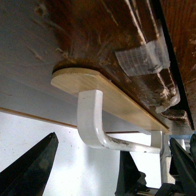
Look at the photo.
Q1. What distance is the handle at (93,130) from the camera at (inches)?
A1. 3.2 inches or so.

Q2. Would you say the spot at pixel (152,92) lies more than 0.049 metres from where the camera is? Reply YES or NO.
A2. YES

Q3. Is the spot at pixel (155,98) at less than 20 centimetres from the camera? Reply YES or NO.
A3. YES

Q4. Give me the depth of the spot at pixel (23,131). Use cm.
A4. Estimated at 21.6 centimetres.

